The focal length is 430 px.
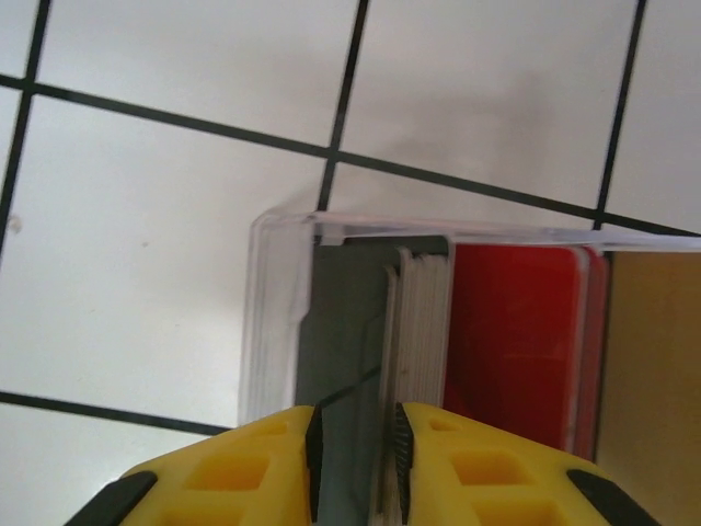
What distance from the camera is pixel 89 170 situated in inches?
5.50

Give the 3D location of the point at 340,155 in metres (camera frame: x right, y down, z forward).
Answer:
(-0.003, -0.038, 0.148)

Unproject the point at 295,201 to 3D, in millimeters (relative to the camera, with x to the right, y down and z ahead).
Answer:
(-19, -23, 147)

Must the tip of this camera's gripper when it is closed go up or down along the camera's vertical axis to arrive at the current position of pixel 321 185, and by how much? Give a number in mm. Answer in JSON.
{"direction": "up", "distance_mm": 62}

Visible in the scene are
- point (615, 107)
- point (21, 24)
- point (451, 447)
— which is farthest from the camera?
point (615, 107)

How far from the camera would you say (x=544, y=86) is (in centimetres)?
15.4

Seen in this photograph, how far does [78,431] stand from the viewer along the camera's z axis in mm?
142

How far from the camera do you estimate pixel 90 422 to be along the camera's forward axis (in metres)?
0.142

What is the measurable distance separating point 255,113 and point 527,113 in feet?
0.313

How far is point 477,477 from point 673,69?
0.170m

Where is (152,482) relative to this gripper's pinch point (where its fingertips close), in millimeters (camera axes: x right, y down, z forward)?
(-30, -4, -31)

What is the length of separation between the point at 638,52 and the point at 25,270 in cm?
22.6

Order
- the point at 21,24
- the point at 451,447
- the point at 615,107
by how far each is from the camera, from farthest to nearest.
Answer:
the point at 615,107 > the point at 21,24 > the point at 451,447

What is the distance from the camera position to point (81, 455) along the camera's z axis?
14.2 centimetres

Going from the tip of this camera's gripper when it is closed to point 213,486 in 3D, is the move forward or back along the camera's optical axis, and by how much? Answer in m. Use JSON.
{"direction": "back", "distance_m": 0.020}

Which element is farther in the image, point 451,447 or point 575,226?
point 575,226

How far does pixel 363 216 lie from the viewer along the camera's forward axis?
14.9 cm

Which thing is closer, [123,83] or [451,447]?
[451,447]

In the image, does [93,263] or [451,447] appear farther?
[93,263]

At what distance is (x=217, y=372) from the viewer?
14.6 centimetres

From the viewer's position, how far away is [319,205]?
0.484 feet

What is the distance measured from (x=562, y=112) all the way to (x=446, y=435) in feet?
0.435

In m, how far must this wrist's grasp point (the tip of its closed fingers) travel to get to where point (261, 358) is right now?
0.063

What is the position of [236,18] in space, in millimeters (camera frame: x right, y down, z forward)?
(-38, -83, 143)

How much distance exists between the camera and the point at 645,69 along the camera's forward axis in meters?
0.158

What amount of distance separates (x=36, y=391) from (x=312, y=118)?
12.8 cm

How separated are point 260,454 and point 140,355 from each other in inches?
3.63
